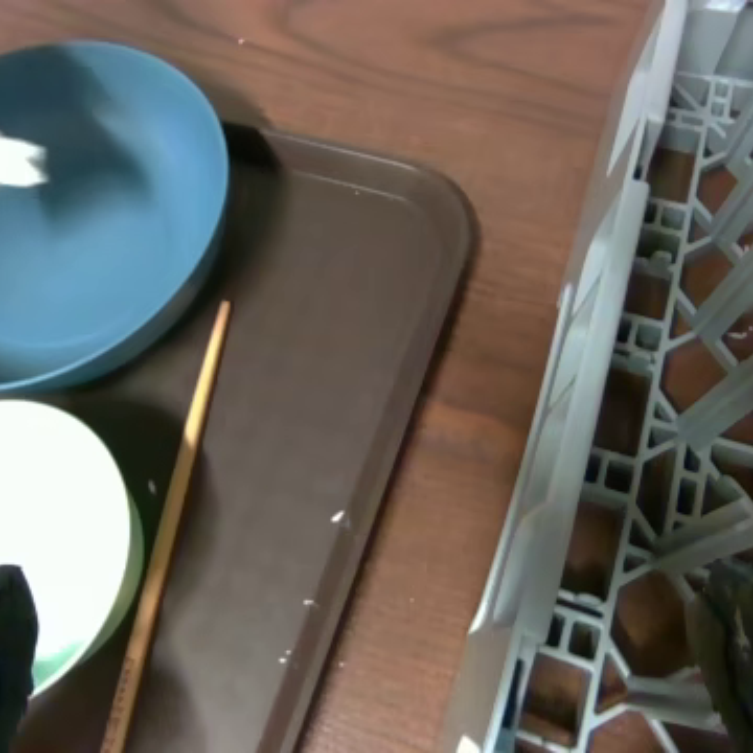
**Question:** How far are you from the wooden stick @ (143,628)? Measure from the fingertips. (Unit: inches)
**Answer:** 8.7 inches

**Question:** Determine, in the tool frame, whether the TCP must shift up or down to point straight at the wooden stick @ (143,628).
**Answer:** down

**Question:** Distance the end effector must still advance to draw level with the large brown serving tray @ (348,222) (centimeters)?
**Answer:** 28.7 centimeters

